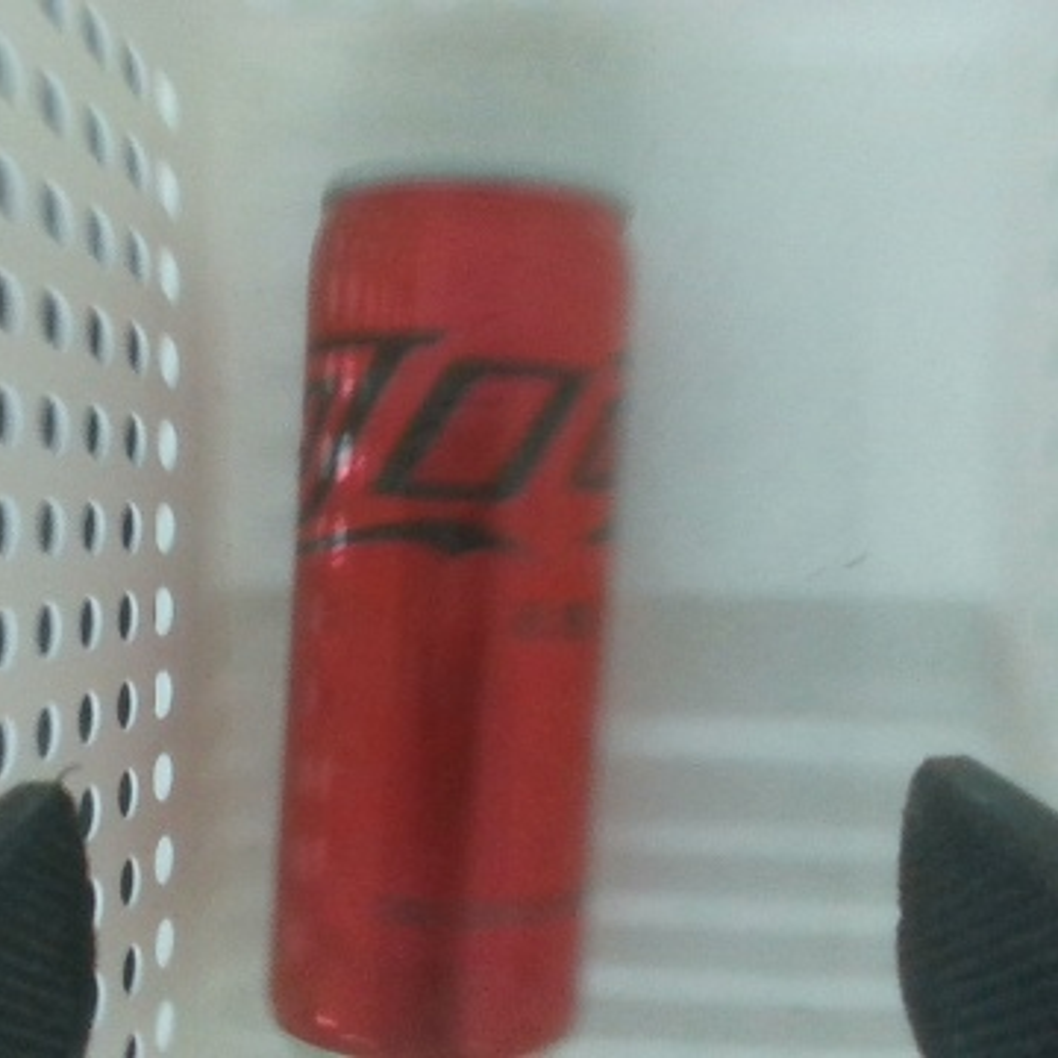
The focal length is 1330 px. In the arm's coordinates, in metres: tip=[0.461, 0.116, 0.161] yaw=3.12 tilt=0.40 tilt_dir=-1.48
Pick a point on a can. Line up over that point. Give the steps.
Can: pixel (456, 592)
Spot straight below the gripper: (516, 716)
Offset right in the image ≈ -0.008 m
Offset up in the image ≈ 0.021 m
Image right, in the arm's axes = (cos(yaw), sin(yaw)) = (cos(3.12), sin(3.12)) = (-1.000, 0.022)
Image up, in the arm's axes = (-sin(yaw), cos(yaw)) = (-0.022, -1.000)
Move = offset right · image right + offset up · image up = -0.008 · (-1.000, 0.022) + 0.021 · (-0.022, -1.000) = (0.008, -0.021) m
Goal = tip + move = (0.461, 0.116) + (0.008, -0.021) = (0.469, 0.095) m
Distance to move = √(0.008² + (-0.021)²) = 0.022 m
Lined up already (within 0.02 m)? 0.022 ≥ 0.02, so no
